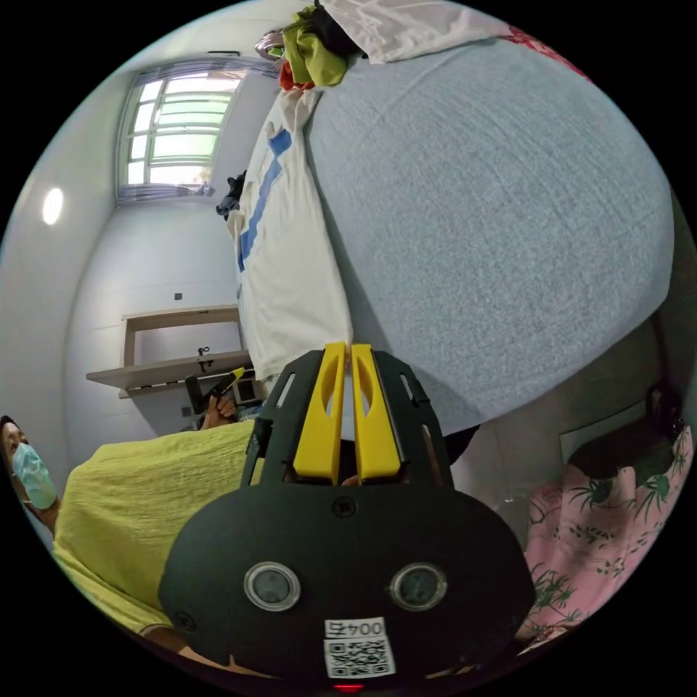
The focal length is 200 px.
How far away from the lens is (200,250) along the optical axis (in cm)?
361.5

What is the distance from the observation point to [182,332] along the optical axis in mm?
3278

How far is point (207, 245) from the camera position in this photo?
374.5cm

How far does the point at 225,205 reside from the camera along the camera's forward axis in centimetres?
269.7

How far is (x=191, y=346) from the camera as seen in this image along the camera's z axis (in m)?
3.334

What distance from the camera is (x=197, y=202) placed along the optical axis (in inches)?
148.68

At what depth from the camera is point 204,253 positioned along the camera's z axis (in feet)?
12.031

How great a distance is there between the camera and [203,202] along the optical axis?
12.759 feet
